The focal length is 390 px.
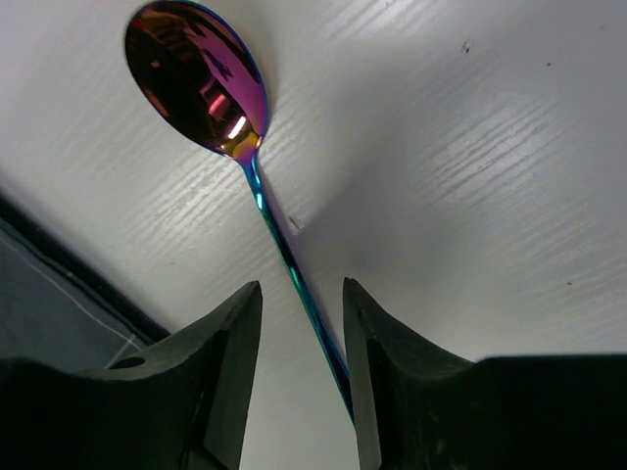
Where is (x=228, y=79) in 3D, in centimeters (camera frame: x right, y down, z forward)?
(-2.7, -5.0, 12.1)

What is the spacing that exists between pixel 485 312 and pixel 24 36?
208 mm

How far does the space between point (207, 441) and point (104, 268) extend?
5.17 inches

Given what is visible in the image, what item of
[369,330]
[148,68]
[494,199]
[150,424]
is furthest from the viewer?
[494,199]

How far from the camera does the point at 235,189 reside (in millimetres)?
154

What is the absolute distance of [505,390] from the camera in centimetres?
3.2

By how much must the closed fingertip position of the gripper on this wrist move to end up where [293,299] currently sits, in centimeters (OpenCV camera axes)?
(-0.4, 0.8, 2.2)

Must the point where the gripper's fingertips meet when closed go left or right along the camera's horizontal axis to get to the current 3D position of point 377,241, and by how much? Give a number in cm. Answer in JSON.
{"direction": "right", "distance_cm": 3.0}

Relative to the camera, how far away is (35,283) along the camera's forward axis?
182 millimetres

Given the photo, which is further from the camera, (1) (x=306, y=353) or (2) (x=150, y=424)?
(1) (x=306, y=353)

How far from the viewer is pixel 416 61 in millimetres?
127

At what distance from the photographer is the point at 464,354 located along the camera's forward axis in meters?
0.17

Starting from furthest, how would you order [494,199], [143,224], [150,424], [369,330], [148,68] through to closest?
[143,224] > [494,199] > [148,68] > [369,330] > [150,424]

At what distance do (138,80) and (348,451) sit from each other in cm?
19.8

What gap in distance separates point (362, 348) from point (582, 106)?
0.11 meters

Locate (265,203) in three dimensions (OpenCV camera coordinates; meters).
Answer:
(-0.019, -0.014, 0.153)

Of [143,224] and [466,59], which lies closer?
[466,59]

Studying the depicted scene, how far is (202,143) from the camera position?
136 mm

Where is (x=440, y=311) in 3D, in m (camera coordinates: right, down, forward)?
(0.053, 0.031, 0.163)

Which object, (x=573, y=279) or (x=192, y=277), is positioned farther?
(x=192, y=277)

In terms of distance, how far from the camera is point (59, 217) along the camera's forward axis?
170mm

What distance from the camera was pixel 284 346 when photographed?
18.2 centimetres

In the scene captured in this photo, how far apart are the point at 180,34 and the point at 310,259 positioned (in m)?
0.09

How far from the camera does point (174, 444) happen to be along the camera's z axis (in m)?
0.06

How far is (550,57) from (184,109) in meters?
0.12

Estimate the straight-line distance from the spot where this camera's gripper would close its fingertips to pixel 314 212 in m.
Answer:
0.03

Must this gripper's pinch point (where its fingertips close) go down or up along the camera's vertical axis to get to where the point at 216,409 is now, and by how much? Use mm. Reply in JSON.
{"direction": "down", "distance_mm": 17}
